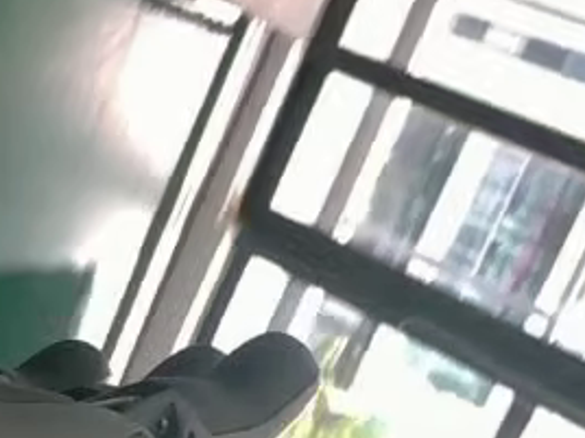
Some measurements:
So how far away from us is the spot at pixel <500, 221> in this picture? 1.38 meters
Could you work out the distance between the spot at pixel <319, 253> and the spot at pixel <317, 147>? 0.16 meters
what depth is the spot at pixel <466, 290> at 1.40 meters
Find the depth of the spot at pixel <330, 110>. 1.41 meters
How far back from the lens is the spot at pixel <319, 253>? 1.43 meters
